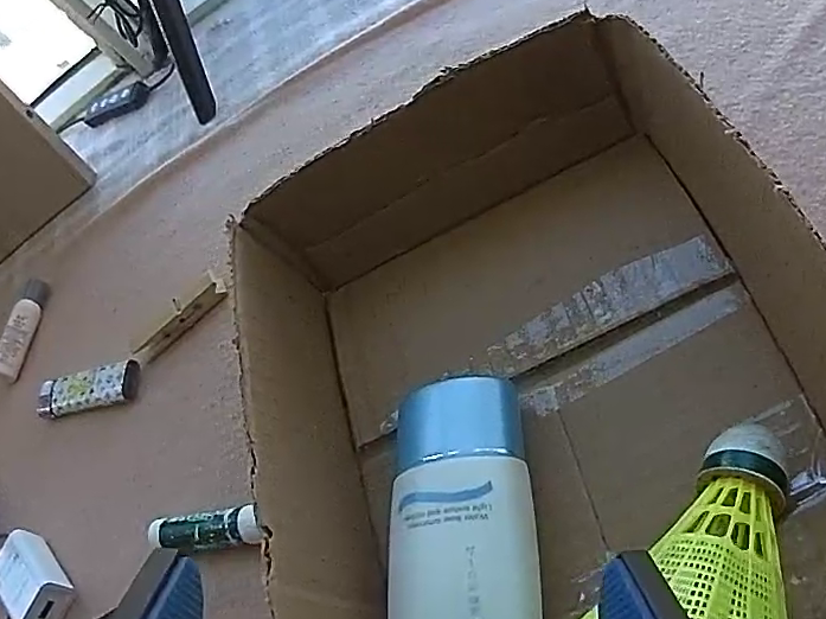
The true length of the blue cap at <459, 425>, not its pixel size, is 4.0 centimeters.
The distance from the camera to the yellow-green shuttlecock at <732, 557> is 17.0 centimeters.
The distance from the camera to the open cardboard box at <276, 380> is 25.0 centimeters.
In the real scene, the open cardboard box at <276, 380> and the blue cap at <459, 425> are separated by 6.6 centimeters, point to point.
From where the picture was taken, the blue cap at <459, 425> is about 22.7 centimeters away.
